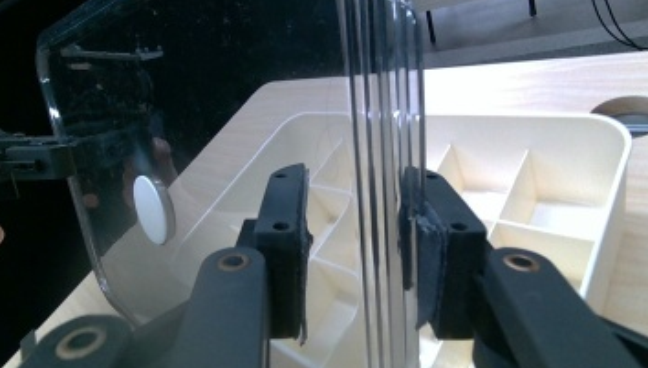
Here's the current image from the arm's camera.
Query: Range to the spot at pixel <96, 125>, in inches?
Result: ~10.8 inches
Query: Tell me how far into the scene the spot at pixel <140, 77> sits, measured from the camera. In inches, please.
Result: ~9.1 inches
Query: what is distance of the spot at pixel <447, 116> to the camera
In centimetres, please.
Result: ~29.3 centimetres
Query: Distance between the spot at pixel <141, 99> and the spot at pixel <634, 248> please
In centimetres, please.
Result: ~31.2 centimetres
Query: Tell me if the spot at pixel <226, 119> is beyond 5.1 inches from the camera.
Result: Yep
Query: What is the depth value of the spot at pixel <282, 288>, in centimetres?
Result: ~7.5 centimetres
